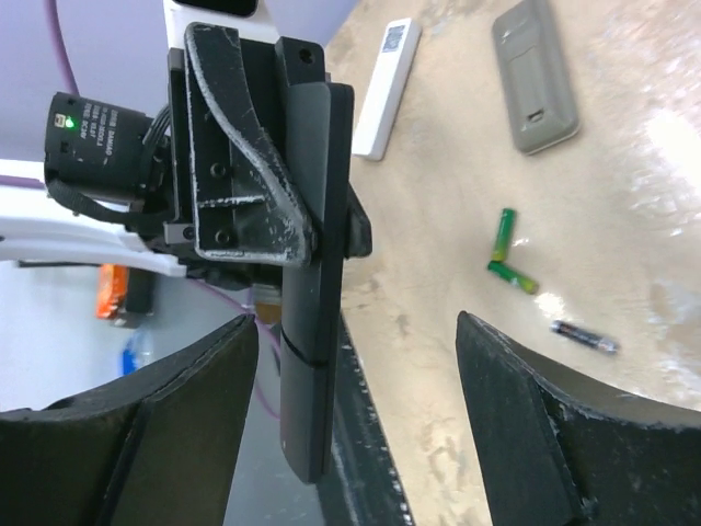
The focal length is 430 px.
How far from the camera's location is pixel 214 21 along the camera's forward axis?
201 mm

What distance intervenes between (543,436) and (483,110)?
1.192 ft

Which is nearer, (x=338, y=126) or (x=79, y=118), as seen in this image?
(x=338, y=126)

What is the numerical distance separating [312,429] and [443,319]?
9.42 inches

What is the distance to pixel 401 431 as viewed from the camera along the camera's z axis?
400 mm

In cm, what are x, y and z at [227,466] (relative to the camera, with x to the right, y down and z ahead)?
(-3.5, 5.3, 11.5)

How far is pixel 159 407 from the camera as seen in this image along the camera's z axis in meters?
0.08

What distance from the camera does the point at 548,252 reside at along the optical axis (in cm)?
32.7

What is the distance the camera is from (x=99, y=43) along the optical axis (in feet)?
1.77

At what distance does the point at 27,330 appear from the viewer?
216.7 centimetres

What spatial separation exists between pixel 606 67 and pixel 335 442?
412mm

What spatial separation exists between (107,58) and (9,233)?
32.6cm

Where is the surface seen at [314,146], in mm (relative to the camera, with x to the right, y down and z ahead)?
(-14, -40, 138)

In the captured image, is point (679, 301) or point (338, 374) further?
point (338, 374)

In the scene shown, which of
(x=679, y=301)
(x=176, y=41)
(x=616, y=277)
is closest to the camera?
(x=176, y=41)

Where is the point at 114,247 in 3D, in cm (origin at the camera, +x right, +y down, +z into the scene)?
(-22.6, -2.1, 39.4)

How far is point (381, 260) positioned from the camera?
450mm

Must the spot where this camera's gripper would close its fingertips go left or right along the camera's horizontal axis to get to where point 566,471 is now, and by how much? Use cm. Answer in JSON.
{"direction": "right", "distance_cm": 3.5}

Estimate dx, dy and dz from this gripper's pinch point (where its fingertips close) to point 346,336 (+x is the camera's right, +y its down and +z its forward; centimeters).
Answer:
(-1.2, 5.5, 31.7)

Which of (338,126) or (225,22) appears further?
(225,22)

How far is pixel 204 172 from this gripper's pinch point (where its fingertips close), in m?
0.10

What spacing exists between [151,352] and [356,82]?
64.2 centimetres

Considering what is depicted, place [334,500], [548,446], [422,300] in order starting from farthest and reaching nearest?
[334,500] > [422,300] > [548,446]

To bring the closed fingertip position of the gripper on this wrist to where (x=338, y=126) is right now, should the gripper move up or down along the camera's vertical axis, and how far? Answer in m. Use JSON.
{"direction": "up", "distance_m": 0.062}

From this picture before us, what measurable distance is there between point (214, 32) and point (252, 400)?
1.583ft

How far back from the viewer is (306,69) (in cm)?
19.0

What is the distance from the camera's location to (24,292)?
2212 mm
